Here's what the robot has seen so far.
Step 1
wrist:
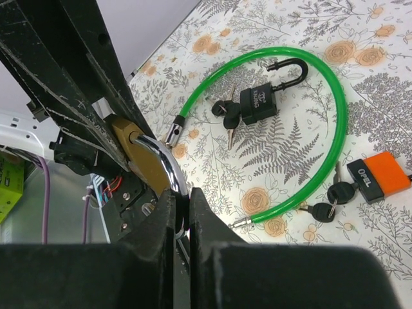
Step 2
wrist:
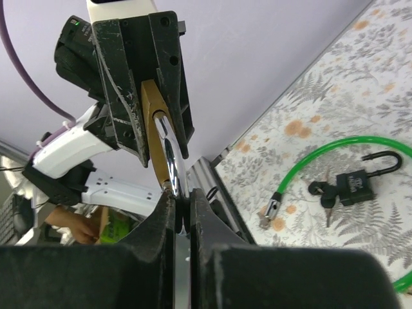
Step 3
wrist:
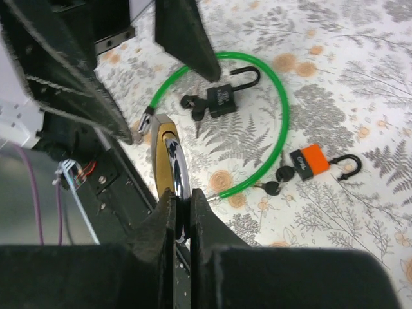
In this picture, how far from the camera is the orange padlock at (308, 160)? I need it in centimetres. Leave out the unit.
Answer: 42
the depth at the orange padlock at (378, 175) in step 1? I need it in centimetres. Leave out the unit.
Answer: 30
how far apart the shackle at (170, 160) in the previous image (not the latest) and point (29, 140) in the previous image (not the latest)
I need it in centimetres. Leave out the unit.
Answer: 75
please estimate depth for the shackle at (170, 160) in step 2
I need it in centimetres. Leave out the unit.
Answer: 15
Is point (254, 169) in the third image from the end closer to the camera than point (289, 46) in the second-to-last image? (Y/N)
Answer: Y
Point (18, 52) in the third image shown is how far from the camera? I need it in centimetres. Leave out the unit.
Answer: 16
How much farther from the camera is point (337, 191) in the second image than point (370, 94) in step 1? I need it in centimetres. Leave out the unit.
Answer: 14
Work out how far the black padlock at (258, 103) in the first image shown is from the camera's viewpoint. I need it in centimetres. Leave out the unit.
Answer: 41
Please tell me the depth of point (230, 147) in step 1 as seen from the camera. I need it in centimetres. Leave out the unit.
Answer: 44
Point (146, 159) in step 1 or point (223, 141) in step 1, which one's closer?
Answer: point (146, 159) in step 1
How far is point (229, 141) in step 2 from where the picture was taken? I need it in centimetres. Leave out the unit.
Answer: 89
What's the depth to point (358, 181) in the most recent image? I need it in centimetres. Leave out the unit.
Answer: 41
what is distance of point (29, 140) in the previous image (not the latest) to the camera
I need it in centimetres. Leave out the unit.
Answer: 73
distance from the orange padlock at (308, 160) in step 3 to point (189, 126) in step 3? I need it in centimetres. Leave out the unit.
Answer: 22
